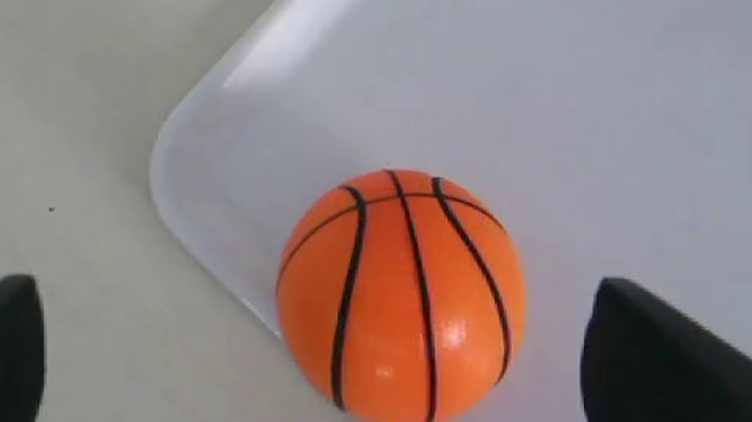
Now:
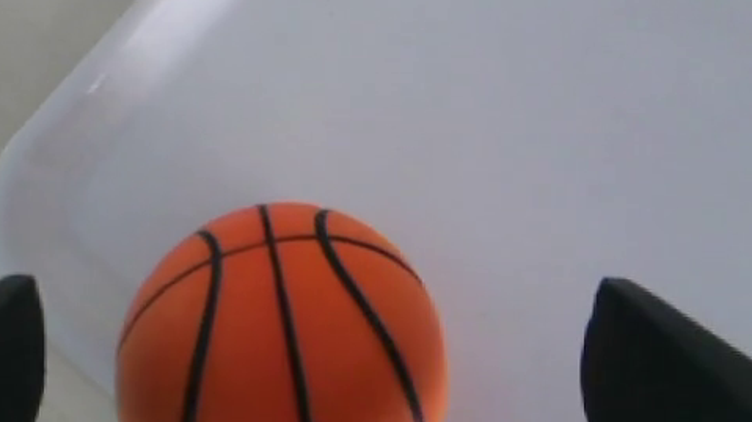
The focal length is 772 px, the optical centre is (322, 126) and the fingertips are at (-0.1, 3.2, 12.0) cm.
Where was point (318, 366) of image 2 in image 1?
[439, 292]
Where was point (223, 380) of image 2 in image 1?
[367, 298]
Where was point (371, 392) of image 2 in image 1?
[476, 316]
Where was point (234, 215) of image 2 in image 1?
[369, 176]
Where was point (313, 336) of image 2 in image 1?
[436, 269]
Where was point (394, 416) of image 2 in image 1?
[491, 335]
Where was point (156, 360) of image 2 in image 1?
[314, 279]
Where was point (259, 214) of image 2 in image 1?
[389, 175]
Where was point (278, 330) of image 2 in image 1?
[410, 262]
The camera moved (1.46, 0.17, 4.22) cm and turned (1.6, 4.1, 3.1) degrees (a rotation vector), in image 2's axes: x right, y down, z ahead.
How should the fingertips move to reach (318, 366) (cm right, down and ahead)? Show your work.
Same point in image 1: (439, 292)
Lens distortion: small
With the camera's turn undone = (439, 292) rotated by (-1.6, -4.1, -3.1) degrees = (393, 308)
Disparity in x = 393 - 318 = 75 px
Pixels from centre = 393 - 322 = 71 px
Depth = (focal length * move right - pixels from centre * move ahead) / disparity = (772 * 1.46 - 71 * 4.22) / 75 = (1127.12 - 299.62) / 75 = 827.5 / 75 = 11.0 cm
Right of the camera = (x - centre x) * depth / focal length = (318 - 322) * 11.0 / 772 = -0.1 cm
Down from the camera = (y - centre y) * depth / focal length = (366 - 126) * 11.0 / 772 = 3.4 cm
From the fingertips = (right, down, depth) - fingertips = (-0.1, 3.4, 11.0) - (-0.1, 3.2, 12.0) = (0.0, 0.2, -1.0) cm
Would closing now pinch that exact spot? yes
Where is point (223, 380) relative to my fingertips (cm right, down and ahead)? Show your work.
Same point in image 1: (367, 298)
Lens distortion: small
With the camera's turn undone = (367, 298) rotated by (-1.6, -4.1, -3.1) degrees = (322, 319)
Disparity in x = 322 - 223 = 99 px
Pixels from centre = 322 - 322 = 0 px
Depth = (focal length * move right - pixels from centre * move ahead) / disparity = (772 * 1.46 - 0 * 4.22) / 99 = (1127.12 - 0) / 99 = 1127.12 / 99 = 11.4 cm
Right of the camera = (x - centre x) * depth / focal length = (223 - 322) * 11.4 / 772 = -1.5 cm
Down from the camera = (y - centre y) * depth / focal length = (380 - 126) * 11.4 / 772 = 3.8 cm
From the fingertips = (right, down, depth) - fingertips = (-1.5, 3.8, 11.4) - (-0.1, 3.2, 12.0) = (-1.4, 0.6, -0.6) cm
Would closing now pinch that exact spot? yes
